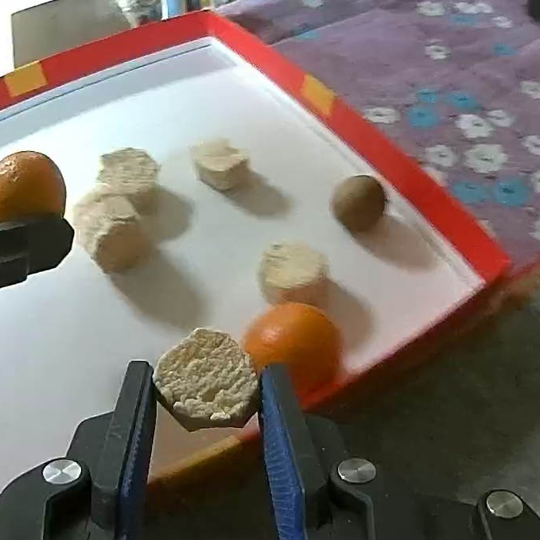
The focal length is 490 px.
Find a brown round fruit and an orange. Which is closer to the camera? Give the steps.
Brown round fruit: pixel (359, 200), depth: about 19.7 cm
Orange: pixel (297, 336), depth: about 14.6 cm
Compare the depths: 14.6 < 19.7
Closer to the camera: orange
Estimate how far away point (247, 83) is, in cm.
28.6
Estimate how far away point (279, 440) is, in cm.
8.7
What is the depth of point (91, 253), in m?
0.190
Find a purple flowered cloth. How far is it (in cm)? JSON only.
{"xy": [535, 128], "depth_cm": 25.3}
